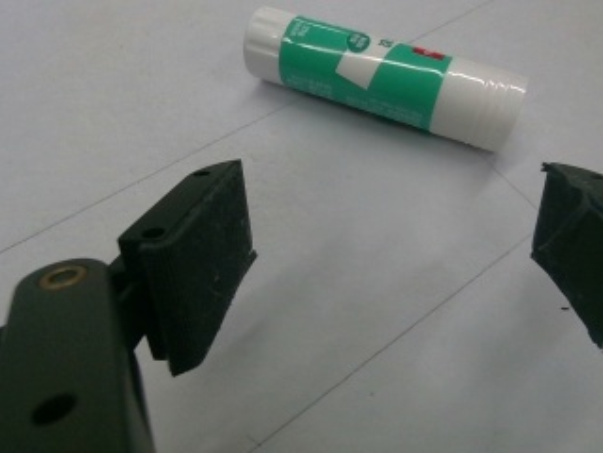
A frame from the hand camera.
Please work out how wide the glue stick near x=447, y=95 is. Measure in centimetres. 2.4cm
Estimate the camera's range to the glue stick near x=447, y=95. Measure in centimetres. 13.0cm
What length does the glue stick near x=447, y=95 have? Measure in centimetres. 9.4cm
